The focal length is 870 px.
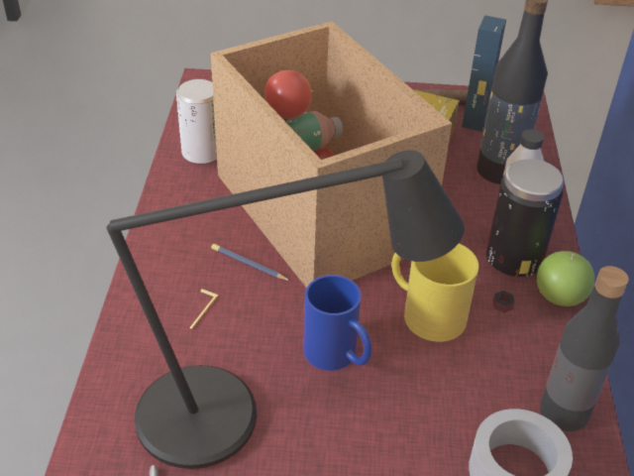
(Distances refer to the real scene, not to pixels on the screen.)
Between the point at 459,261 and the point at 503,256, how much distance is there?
0.101 metres

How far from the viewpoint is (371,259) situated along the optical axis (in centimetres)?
120.9

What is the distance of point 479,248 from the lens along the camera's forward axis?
127.0cm

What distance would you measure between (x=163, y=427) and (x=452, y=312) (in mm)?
382

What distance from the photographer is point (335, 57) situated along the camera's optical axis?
51.55 inches

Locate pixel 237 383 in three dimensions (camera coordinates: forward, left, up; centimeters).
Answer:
(105.4, 9.7, -17.6)

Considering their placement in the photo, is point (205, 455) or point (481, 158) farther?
point (481, 158)

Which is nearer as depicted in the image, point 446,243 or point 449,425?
point 446,243

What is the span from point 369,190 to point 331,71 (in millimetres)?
296

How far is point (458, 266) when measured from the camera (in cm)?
114.3

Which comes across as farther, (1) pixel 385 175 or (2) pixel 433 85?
(2) pixel 433 85

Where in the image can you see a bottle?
(514, 94)

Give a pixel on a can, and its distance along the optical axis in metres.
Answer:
(197, 121), 1.338 metres

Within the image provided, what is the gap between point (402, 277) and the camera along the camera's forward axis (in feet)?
3.856

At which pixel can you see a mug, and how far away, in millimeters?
(436, 300), 1087 millimeters

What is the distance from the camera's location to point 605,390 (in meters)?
1.085

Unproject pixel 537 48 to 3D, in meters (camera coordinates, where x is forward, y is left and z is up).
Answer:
(1.244, -0.315, 0.271)

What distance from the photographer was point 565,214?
1.332 meters

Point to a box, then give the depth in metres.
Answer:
(482,71), 1.413 metres

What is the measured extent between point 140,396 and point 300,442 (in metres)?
0.206

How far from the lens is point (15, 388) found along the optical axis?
6.936 feet
